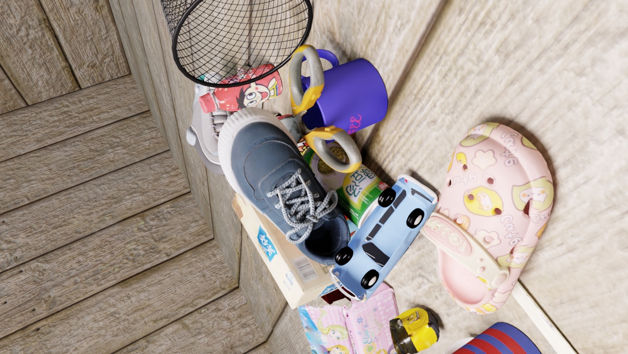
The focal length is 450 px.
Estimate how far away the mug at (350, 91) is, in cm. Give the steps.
Edge pixels: (316, 100), (385, 115)
True size parallel to the image plane ≈ 8.3 cm
Size in the image = sqrt((385 - 316)^2 + (115 - 100)^2) = 71 px
Distance = focal length * true size / size in the image = 450 * 8.3 / 71 = 52.6 cm
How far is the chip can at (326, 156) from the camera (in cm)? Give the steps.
Edge pixels: (284, 115), (334, 194)
True size parallel to the image plane ≈ 14.7 cm
Size in the image = sqrt((334 - 284)^2 + (194 - 115)^2) = 93 px
Distance = focal length * true size / size in the image = 450 * 14.7 / 93 = 71.1 cm
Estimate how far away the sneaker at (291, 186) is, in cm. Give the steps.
Edge pixels: (228, 117), (334, 258)
True size parallel to the image plane ≈ 20.2 cm
Size in the image = sqrt((334 - 228)^2 + (258 - 117)^2) = 176 px
Distance = focal length * true size / size in the image = 450 * 20.2 / 176 = 51.6 cm
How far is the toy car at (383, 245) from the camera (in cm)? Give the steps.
Edge pixels: (424, 184), (344, 294)
True size parallel to the image plane ≈ 15.6 cm
Size in the image = sqrt((424 - 344)^2 + (294 - 184)^2) = 136 px
Distance = focal length * true size / size in the image = 450 * 15.6 / 136 = 51.6 cm
